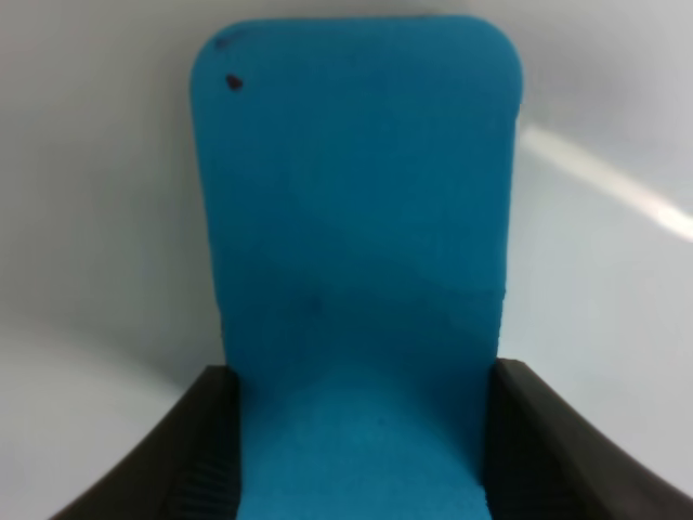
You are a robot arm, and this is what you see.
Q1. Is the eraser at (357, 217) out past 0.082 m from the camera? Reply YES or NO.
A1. YES

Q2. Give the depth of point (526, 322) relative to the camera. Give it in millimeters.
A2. The depth is 133 mm.

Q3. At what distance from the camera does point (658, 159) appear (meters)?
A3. I'd estimate 0.124 m.

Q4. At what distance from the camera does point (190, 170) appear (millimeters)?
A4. Around 119 mm.

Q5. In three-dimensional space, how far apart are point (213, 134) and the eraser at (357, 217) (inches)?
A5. approx 1.0 in

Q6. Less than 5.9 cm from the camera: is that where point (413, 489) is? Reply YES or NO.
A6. NO

